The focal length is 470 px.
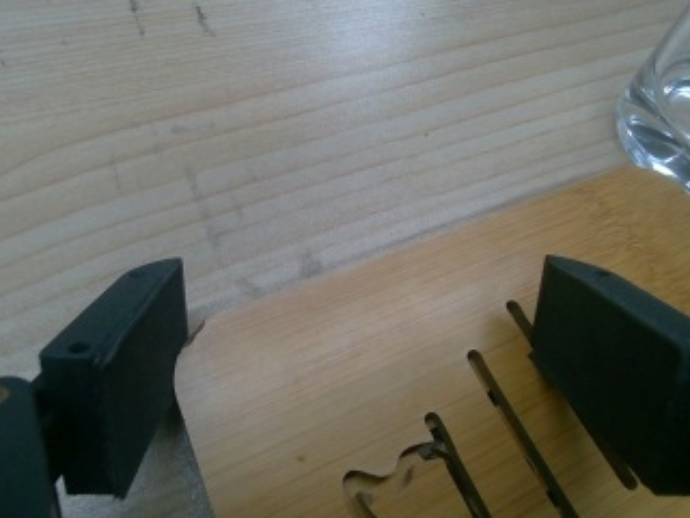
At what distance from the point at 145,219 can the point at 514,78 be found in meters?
0.132

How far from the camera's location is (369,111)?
148mm

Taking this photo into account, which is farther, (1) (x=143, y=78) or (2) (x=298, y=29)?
(2) (x=298, y=29)

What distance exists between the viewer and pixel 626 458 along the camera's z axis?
0.069 m

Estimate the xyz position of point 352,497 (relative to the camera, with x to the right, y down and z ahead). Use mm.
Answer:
(1, 39, 76)

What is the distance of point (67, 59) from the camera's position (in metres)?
0.139

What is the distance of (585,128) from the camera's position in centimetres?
15.9

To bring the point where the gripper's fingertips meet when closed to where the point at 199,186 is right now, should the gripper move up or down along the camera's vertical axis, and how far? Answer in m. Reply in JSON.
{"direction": "up", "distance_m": 0.027}

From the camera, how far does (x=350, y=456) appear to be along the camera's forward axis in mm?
78

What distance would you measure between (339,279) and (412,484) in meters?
0.039

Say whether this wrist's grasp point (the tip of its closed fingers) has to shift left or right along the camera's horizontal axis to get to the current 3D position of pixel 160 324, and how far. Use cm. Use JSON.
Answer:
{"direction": "left", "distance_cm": 3.2}

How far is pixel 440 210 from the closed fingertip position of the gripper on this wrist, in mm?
38

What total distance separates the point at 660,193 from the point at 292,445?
109mm

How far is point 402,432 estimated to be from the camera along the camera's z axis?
0.267ft

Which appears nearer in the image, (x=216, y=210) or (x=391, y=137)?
(x=216, y=210)

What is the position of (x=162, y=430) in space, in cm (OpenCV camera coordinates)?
(-3.6, 3.4, 8.9)

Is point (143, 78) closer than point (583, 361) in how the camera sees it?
No

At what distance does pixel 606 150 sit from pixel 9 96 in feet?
0.604

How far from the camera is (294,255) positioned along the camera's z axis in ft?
0.390

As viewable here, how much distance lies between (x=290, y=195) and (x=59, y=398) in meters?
0.081

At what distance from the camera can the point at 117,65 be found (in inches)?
5.55

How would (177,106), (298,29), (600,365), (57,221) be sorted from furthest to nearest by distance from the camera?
(298,29), (177,106), (57,221), (600,365)

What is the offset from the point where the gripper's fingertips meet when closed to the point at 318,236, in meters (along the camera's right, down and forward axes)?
(-0.009, -0.013, 0.009)

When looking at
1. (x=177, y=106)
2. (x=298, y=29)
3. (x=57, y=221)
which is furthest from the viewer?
(x=298, y=29)

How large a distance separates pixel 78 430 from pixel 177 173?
0.081 metres

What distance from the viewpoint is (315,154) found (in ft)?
0.446

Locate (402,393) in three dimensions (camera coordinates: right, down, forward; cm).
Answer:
(1.0, 2.4, 8.4)
